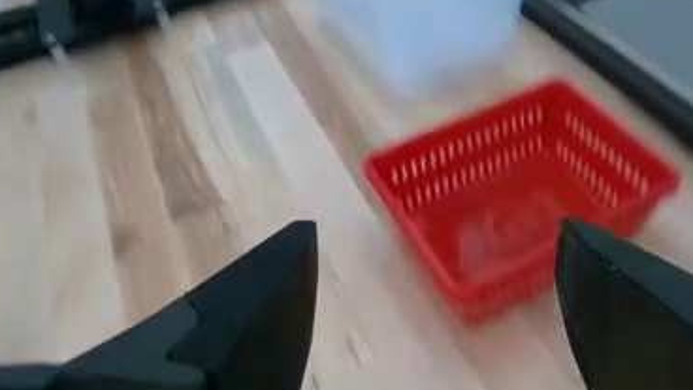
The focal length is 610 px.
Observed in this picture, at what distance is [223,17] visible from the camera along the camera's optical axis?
643 mm

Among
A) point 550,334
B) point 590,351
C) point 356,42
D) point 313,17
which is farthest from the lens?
point 313,17

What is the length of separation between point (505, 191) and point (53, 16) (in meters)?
0.496

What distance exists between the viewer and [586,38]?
51.0 cm

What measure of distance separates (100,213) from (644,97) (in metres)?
0.424

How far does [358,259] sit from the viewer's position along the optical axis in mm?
409

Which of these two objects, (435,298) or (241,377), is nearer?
(241,377)

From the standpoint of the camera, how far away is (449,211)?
415 mm

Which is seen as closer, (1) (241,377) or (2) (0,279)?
(1) (241,377)

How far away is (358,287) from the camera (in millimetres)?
395

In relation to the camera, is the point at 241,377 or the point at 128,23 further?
the point at 128,23

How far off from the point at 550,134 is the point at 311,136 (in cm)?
18.7

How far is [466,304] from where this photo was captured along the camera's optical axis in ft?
1.065

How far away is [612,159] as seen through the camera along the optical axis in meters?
0.378

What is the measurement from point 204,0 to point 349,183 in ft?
1.085

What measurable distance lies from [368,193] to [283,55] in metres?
0.200

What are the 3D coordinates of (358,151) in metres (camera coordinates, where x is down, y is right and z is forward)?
(-0.034, 0.010, 0.476)

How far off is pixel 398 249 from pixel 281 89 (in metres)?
0.208

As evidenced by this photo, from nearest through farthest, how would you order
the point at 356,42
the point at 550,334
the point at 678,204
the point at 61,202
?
the point at 550,334, the point at 678,204, the point at 61,202, the point at 356,42

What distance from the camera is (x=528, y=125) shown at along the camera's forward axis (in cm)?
41.6

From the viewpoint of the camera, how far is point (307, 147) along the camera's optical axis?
1.602ft

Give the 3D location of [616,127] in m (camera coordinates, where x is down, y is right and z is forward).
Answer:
(-0.042, 0.167, 0.368)

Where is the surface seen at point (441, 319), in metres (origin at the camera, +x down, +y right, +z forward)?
(0.074, 0.058, 0.372)
